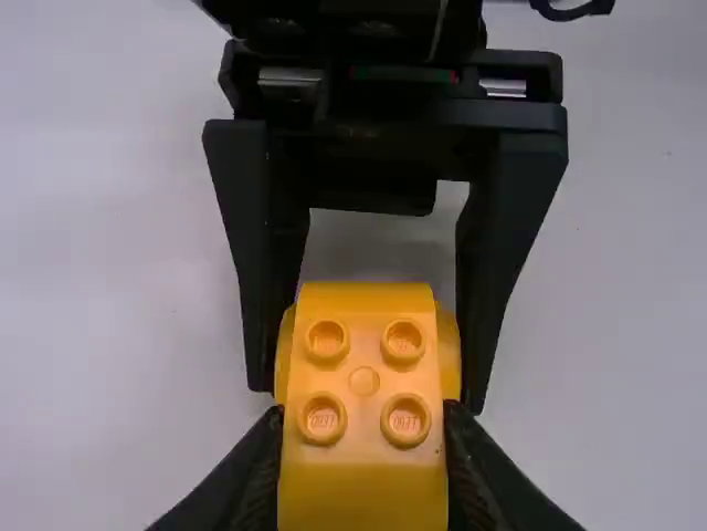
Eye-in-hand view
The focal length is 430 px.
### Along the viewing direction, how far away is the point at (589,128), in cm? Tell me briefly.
About 25.1cm.

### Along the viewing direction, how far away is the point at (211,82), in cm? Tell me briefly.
Roughly 28.0cm.

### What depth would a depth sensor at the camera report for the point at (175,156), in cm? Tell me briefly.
Looks like 23.2cm.

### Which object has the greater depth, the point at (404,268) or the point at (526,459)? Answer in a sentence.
The point at (404,268) is deeper.

